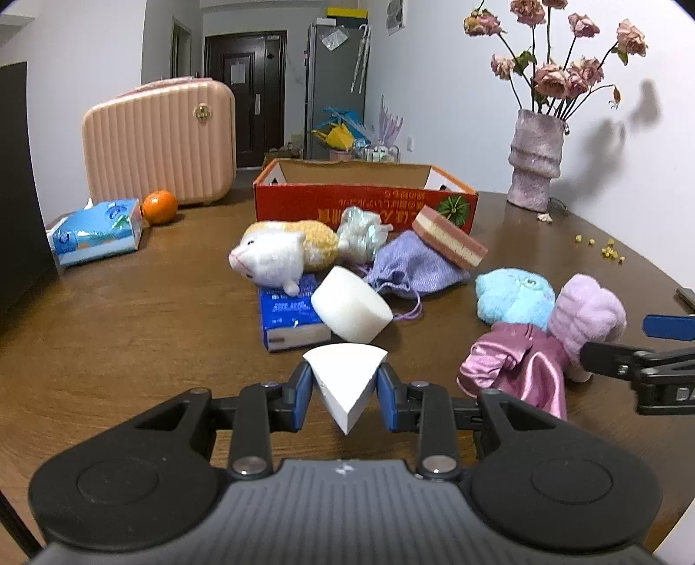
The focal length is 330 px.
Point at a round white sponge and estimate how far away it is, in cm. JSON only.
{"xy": [352, 309], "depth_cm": 22.6}
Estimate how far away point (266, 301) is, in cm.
26.0
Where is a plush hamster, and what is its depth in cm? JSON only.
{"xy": [278, 252], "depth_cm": 25.2}
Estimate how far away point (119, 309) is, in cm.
28.0
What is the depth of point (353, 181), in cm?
64.3
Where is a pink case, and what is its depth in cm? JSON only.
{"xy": [161, 144], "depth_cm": 46.7}
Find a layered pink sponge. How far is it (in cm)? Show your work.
Pixel: (450, 244)
Endpoints: (438, 252), (457, 226)
Apparent size = √((457 − 438)² + (252 − 226)²) = 32 px
Physical size ≈ 3.4 cm
Distance from the camera = focal length × physical size / apparent size = 330 × 3.4 / 32 = 35.1 cm
